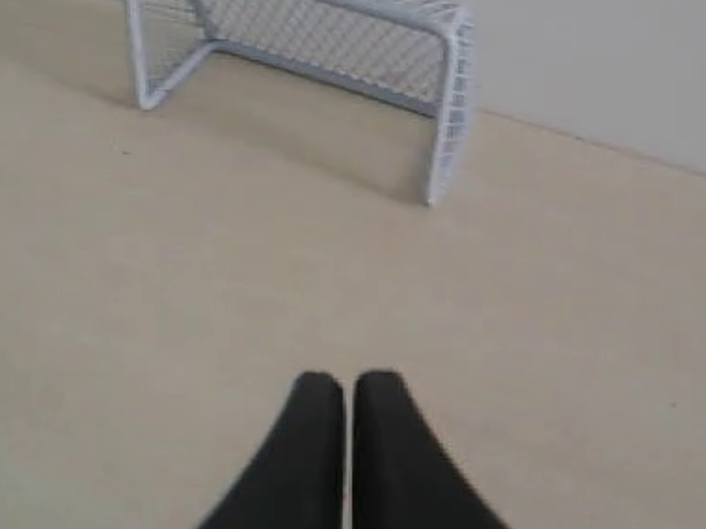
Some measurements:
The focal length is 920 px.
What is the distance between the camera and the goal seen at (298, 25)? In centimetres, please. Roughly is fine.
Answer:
60 cm
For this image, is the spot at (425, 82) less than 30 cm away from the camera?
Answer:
No
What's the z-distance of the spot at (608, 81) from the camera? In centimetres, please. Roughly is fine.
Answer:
56 cm
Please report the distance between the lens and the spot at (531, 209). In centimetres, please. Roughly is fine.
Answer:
55 cm
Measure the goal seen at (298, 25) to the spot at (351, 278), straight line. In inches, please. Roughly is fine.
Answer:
8 in
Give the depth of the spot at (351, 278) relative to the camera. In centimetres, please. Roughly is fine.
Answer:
50 cm
